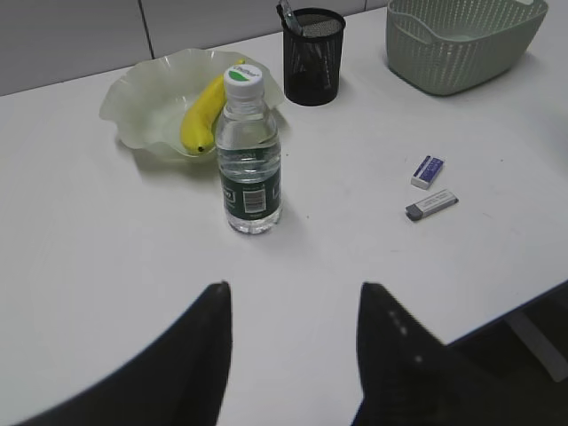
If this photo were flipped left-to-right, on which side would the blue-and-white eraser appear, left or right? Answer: left
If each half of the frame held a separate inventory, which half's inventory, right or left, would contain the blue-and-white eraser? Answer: right
